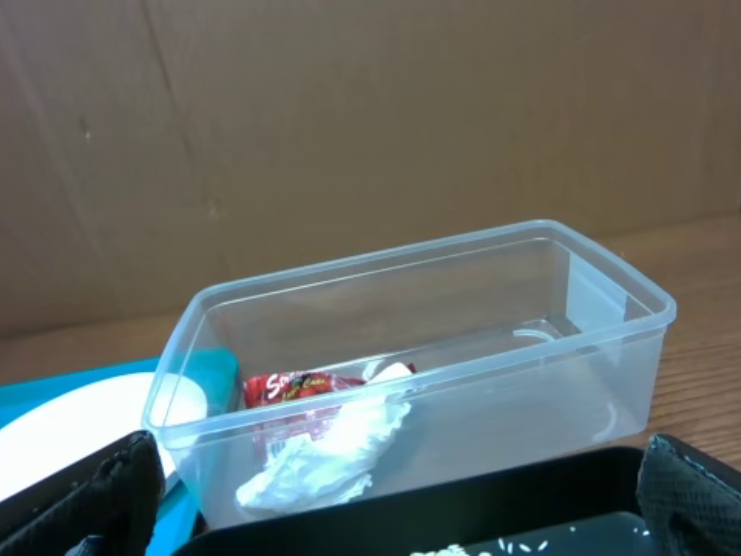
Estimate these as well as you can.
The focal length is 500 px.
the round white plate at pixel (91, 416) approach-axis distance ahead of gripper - 0.260 meters
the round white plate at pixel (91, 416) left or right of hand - left
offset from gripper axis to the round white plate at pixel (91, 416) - 0.262 meters to the left, 0.212 meters down
